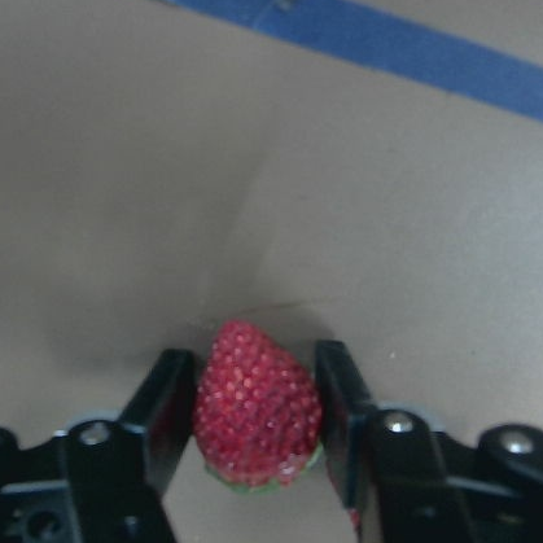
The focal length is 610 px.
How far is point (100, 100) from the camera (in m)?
0.110
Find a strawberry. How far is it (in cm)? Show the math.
Pixel: (255, 421)
Opposite edges: (232, 486), (282, 348)
Size in pixels = √((282 − 232)² + (486 − 348)²) = 147 px
Physical size ≈ 3.2 cm
Distance = focal length × physical size ÷ size in pixels = 610 × 3.2 ÷ 147 = 13.3 cm
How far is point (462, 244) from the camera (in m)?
0.137
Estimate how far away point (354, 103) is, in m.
0.116
